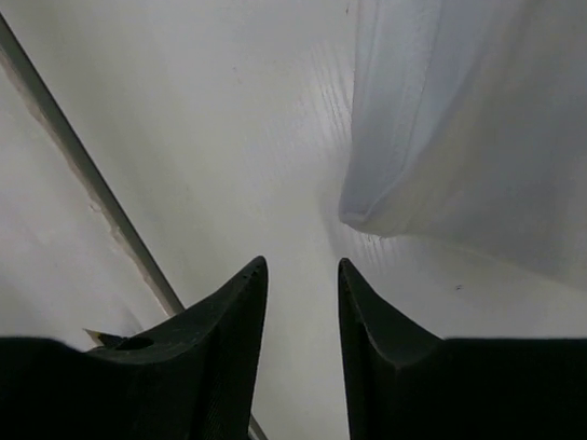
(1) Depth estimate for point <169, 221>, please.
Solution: 25.9 centimeters
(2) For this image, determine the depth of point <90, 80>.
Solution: 21.6 centimeters
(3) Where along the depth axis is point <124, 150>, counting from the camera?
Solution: 23.8 centimeters
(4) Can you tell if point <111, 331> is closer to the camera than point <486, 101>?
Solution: no
